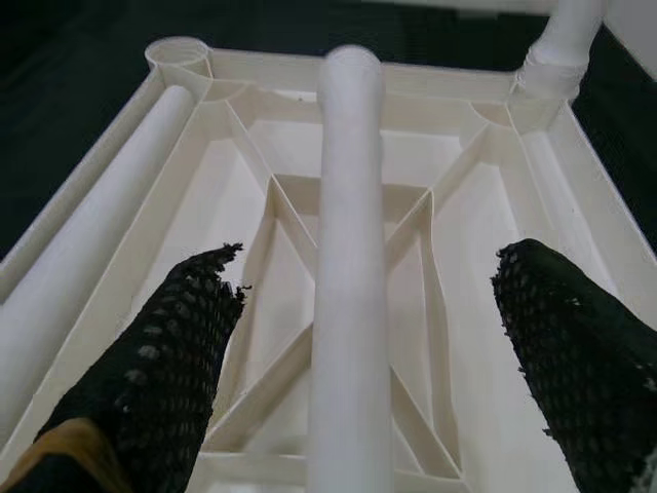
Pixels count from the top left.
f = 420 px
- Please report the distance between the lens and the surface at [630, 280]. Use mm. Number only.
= 208
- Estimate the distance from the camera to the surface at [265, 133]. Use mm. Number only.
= 294
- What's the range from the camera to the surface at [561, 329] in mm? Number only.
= 74
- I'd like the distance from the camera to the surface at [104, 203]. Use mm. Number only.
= 225
